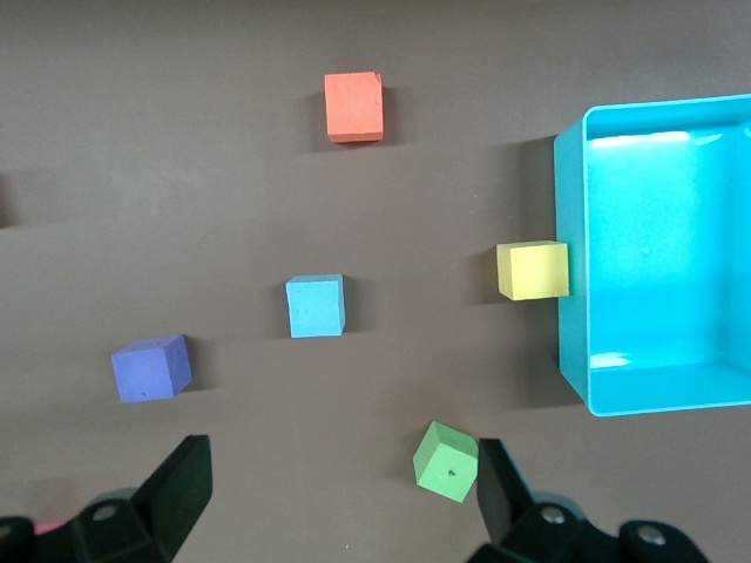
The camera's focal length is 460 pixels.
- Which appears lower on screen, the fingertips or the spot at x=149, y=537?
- the spot at x=149, y=537
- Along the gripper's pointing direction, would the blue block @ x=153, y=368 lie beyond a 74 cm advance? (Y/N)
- N
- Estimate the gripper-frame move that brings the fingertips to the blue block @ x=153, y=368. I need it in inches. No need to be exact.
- left 10 in, down 3 in and forward 14 in
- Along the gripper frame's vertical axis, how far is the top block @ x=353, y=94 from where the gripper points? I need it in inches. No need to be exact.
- up 9 in
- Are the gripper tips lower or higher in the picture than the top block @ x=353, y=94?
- lower
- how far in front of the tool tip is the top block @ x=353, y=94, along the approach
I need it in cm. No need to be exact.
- 34 cm
